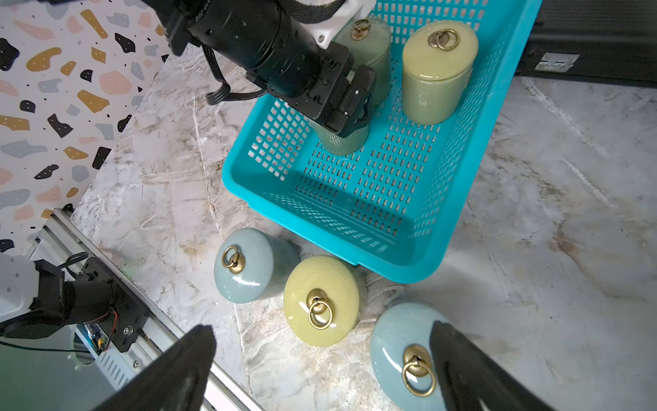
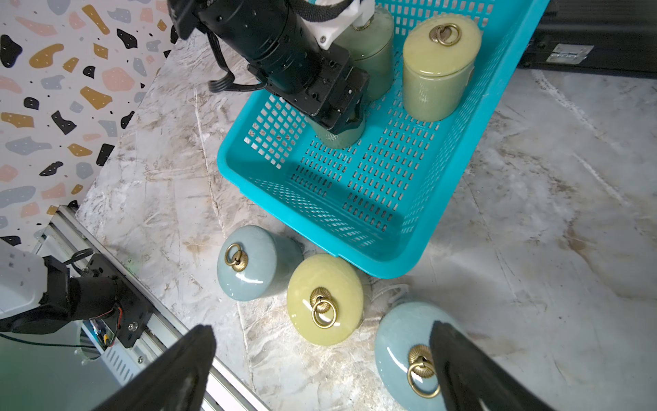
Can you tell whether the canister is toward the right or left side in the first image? right
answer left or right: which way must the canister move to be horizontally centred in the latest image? left
